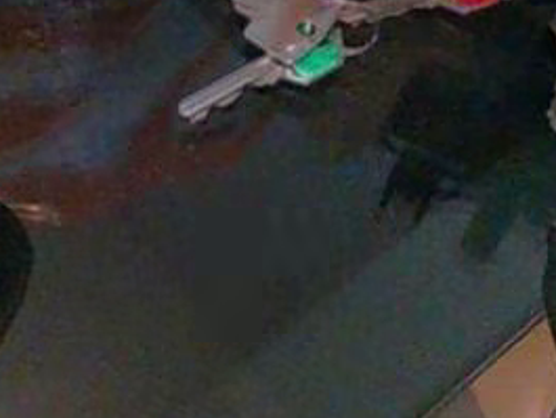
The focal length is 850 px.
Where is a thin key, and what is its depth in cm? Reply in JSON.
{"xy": [263, 70], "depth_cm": 24.0}
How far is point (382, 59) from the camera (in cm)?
24.6
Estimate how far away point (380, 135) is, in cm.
23.7
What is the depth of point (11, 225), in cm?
9.8
